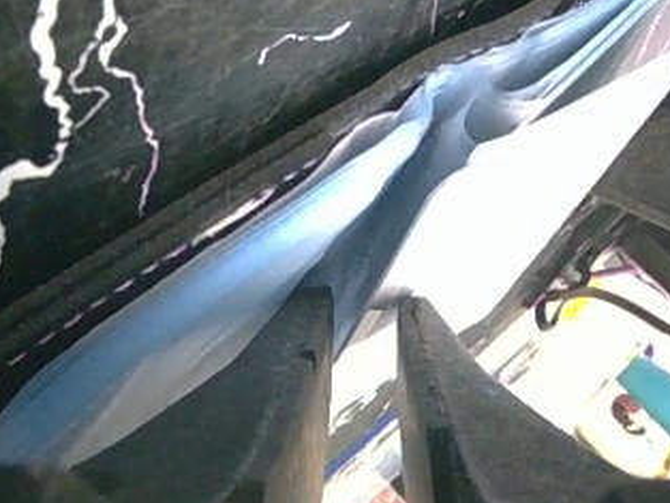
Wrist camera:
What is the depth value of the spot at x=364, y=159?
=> 11.2 cm.
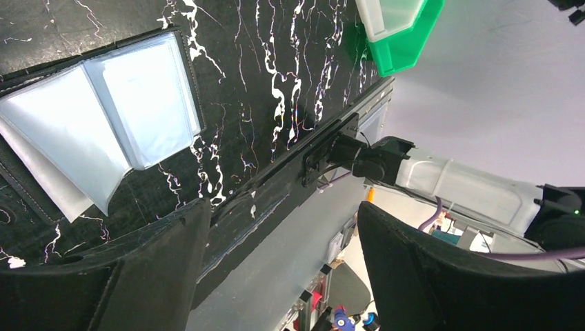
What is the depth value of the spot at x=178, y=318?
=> 10.7 cm.
